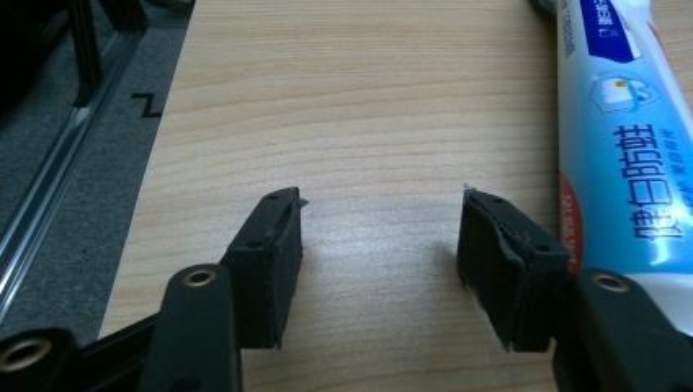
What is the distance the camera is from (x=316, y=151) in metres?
0.13

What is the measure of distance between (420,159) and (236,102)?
7.8 cm

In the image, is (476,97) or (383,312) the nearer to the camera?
(383,312)

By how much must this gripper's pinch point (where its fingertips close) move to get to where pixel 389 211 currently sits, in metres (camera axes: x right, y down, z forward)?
(0.005, -0.002, 0.008)

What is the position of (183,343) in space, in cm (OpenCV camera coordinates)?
(-2.4, 2.2, 5.2)

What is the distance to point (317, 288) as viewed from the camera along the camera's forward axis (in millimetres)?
110

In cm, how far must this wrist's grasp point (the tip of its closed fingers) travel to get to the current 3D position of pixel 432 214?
2.1

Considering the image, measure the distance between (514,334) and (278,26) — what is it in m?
0.16

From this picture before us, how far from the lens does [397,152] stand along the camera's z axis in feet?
0.44

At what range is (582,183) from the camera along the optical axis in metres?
0.10

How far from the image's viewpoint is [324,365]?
99 millimetres

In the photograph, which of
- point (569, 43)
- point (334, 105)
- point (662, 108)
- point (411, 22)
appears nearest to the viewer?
point (662, 108)

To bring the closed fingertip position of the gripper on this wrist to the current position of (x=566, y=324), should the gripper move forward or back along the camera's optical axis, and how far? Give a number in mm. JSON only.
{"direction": "back", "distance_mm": 48}

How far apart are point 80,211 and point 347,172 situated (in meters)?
0.95

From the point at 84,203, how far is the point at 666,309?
3.410ft

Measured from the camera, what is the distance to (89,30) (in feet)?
3.36

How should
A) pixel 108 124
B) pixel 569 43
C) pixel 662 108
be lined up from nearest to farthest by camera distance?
pixel 662 108 → pixel 569 43 → pixel 108 124

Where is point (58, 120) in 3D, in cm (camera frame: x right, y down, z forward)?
(-80.3, -21.3, 97.8)

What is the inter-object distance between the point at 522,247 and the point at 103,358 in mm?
80

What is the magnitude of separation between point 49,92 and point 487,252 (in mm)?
1347

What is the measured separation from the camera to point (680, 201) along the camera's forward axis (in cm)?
8.0

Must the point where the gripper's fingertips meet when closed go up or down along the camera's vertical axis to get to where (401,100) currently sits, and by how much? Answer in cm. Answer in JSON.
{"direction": "up", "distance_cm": 4.7}

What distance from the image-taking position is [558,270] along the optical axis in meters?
0.07

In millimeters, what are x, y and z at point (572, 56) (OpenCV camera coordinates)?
(73, -45, 113)

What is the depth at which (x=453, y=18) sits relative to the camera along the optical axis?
0.570ft

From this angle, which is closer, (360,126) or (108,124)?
(360,126)

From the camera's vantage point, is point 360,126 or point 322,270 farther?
point 360,126
